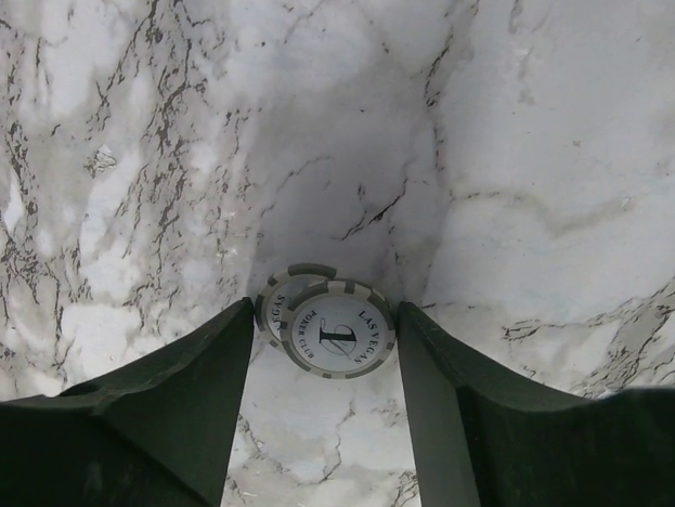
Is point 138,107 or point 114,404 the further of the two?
point 138,107

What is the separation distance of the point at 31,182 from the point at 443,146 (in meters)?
0.13

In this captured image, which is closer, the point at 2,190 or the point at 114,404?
the point at 114,404

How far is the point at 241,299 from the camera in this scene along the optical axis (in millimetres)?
149

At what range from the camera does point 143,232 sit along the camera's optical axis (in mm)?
143

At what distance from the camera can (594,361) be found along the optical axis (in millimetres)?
156

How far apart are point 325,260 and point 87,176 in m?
0.08

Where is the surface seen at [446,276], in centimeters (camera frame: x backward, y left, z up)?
(-14.4, -3.7, -0.8)

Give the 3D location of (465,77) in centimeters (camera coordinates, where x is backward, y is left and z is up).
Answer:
(-11.6, -3.5, 4.8)

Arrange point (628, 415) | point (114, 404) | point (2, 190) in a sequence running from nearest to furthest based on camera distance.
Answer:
1. point (628, 415)
2. point (114, 404)
3. point (2, 190)

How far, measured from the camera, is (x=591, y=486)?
0.04 meters

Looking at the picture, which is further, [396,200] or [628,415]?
[396,200]

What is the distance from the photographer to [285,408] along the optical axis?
17.5cm

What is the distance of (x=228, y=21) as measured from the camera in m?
0.11

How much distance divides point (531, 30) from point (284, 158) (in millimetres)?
76

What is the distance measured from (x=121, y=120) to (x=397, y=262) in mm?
96

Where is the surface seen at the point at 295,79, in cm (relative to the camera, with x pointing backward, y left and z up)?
(-11.9, 1.2, 4.9)

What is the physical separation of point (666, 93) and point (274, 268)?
126mm

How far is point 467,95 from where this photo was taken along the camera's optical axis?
0.388ft

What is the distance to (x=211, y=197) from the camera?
0.445ft

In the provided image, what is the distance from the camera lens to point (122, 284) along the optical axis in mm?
152

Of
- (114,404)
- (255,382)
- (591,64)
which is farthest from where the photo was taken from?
(255,382)

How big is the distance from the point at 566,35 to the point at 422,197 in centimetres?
5.7
